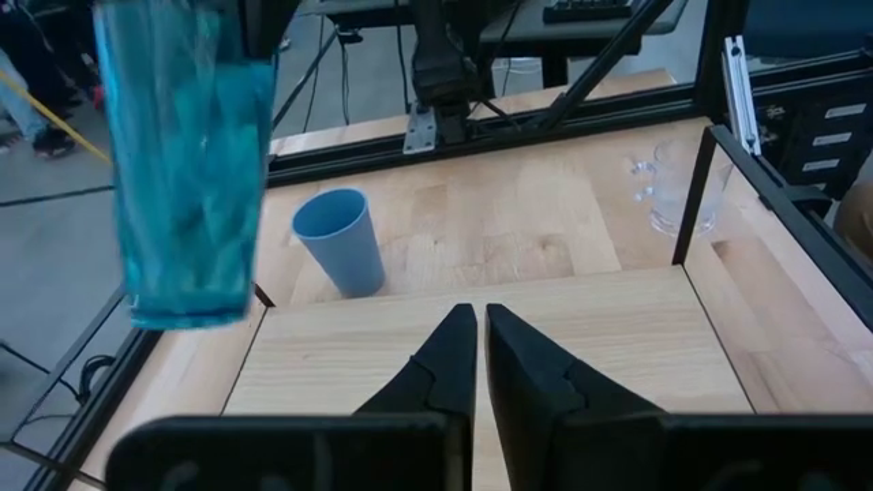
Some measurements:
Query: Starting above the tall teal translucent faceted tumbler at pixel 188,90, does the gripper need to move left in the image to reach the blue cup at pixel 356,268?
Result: No
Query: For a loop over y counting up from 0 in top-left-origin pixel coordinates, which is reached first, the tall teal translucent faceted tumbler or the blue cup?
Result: The tall teal translucent faceted tumbler
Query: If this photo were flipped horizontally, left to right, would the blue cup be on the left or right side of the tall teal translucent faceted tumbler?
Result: Left
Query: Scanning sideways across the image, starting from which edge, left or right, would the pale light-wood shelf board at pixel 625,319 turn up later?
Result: Left
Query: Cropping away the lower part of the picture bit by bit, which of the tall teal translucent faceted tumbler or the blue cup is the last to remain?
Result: The tall teal translucent faceted tumbler
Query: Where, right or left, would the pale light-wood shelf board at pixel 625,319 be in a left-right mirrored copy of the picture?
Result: Left
